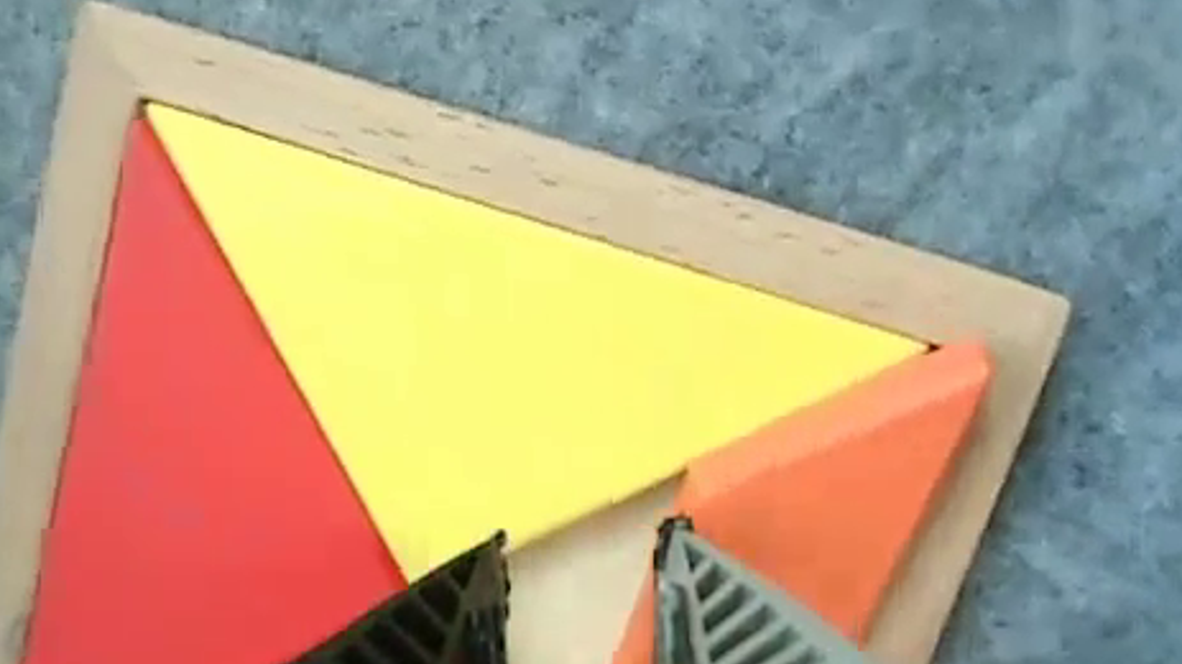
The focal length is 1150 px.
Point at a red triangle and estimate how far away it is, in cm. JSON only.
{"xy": [210, 540], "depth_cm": 15.0}
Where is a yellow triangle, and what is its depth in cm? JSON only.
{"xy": [501, 369], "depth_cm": 13.9}
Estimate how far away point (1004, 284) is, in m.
0.130
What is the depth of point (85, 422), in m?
0.149
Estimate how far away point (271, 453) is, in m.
0.146
